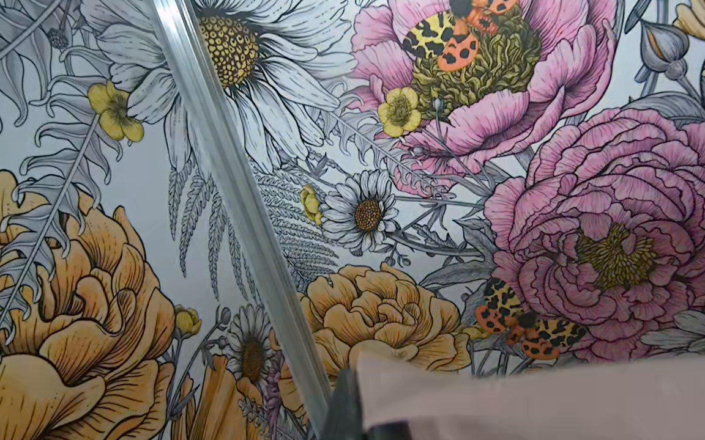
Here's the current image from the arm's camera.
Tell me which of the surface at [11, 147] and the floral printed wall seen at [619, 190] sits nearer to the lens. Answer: surface at [11, 147]
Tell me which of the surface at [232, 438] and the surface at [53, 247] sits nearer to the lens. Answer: surface at [53, 247]
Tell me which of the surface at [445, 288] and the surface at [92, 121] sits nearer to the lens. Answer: surface at [92, 121]
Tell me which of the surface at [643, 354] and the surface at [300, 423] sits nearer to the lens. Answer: surface at [643, 354]
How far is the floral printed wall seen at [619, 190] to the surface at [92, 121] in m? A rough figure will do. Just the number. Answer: 0.61
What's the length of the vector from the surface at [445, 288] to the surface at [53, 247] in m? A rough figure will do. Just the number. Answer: 0.48
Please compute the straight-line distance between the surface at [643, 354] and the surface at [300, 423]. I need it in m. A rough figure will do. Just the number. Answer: 0.53
